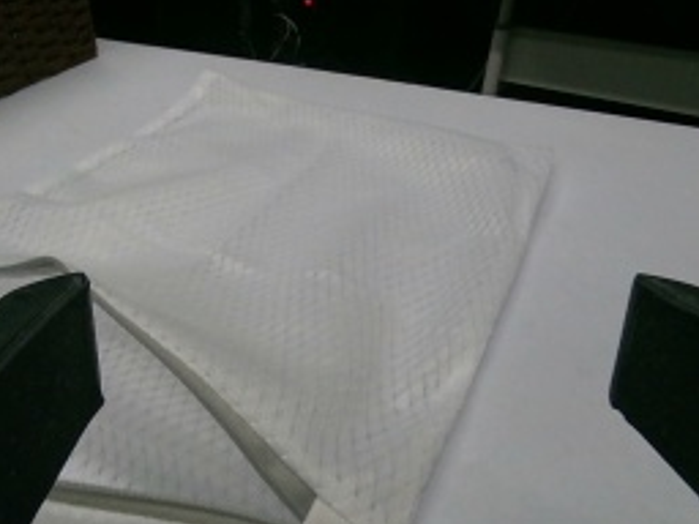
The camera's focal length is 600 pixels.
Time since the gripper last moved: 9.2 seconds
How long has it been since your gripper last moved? It has been 9.2 seconds since my gripper last moved.
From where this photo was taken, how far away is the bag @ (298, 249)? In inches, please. 11.9 inches.
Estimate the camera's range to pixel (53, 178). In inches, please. 14.0 inches.
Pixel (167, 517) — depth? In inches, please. 7.2 inches.
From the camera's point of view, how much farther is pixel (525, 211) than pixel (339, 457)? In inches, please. 5.2 inches.
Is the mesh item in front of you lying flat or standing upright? It is lying flat.
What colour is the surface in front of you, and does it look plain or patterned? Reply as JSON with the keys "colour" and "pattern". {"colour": "white", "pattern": "plain"}
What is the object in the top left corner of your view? It is something brown with a woven texture, probably a basket, only partly in view.
